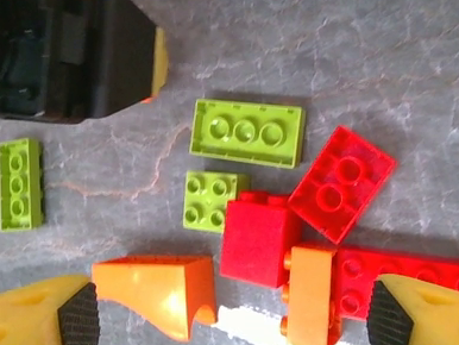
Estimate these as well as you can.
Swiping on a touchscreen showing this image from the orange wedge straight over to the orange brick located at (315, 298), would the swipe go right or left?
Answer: Right
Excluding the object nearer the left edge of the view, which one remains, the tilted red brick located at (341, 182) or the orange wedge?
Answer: The tilted red brick
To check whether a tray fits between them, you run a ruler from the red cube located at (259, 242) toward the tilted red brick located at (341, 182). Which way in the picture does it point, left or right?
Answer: Right
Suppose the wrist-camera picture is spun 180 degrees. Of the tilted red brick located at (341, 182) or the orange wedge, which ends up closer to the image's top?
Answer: The orange wedge
